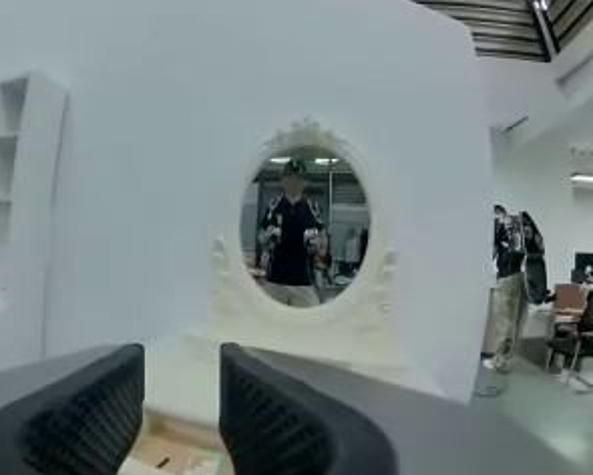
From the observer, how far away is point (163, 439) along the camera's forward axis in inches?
29.20

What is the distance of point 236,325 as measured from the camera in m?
1.131

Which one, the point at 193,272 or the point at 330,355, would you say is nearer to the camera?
the point at 330,355

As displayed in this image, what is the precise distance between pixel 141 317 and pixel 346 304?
0.829 m

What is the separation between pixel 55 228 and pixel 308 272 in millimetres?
1238

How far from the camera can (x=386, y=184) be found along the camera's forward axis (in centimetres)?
110.1

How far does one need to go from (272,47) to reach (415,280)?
1.022 m

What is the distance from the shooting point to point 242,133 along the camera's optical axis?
3.687ft

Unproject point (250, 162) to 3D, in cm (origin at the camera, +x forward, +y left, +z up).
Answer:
(112.5, 16.5, 28.4)

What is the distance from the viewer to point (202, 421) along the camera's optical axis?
27.85 inches

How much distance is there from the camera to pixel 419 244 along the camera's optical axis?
1103 millimetres

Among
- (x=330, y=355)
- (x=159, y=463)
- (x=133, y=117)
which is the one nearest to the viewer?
(x=159, y=463)

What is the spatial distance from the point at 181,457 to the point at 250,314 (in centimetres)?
54.2

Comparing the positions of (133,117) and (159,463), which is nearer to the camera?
(159,463)

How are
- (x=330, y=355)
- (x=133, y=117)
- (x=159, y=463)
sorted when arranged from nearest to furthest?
1. (x=159, y=463)
2. (x=330, y=355)
3. (x=133, y=117)

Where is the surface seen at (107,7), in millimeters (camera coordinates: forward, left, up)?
(1133, 932, 1259)

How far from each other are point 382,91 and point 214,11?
2.650ft

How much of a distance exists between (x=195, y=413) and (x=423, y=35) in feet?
4.842

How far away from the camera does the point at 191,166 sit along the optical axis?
1.142 m

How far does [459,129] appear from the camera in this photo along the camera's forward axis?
42.67 inches

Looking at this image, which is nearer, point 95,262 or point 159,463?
point 159,463

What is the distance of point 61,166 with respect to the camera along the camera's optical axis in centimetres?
118.3

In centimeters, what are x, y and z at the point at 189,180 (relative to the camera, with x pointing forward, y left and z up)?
(114.4, 41.5, 22.7)
